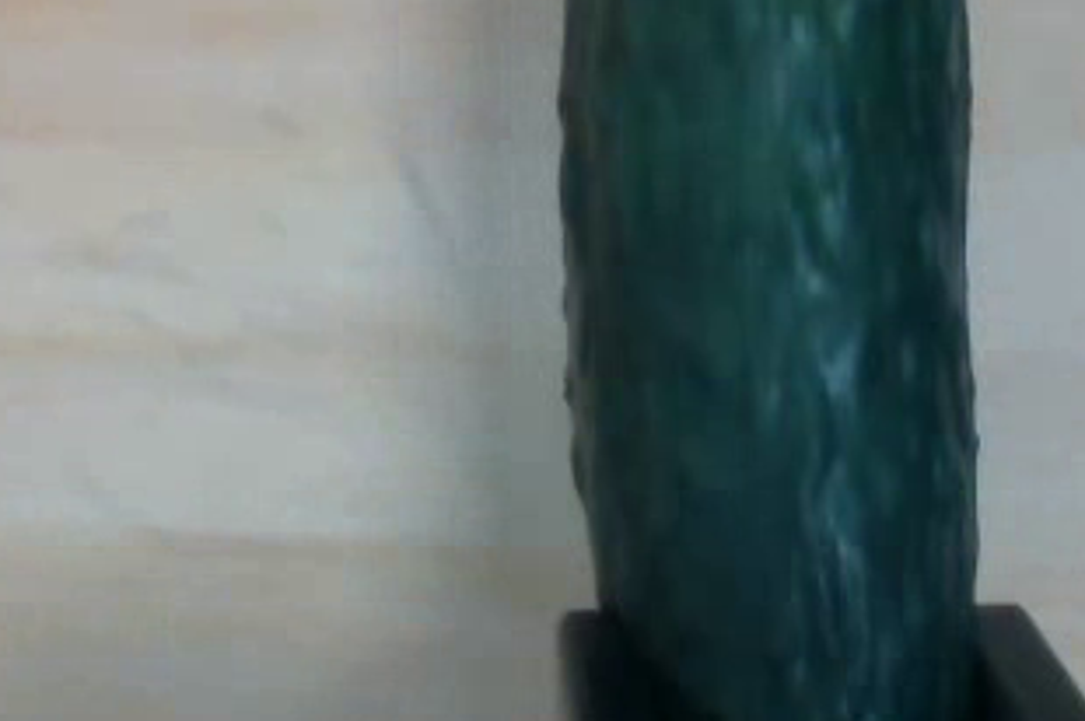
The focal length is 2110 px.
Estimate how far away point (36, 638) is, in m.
0.249
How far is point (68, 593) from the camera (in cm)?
25.0
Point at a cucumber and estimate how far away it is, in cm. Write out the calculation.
Position in the image: (761, 103)
Opposite edges: (570, 360), (966, 345)
Size in pixels = sqrt((966 - 570)^2 + (360 - 345)^2) = 396 px
Real size ≈ 3.4 cm
Distance = focal length * real size / size in pixels = 2110 * 3.4 / 396 = 18.1 cm
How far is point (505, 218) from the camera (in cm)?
25.0
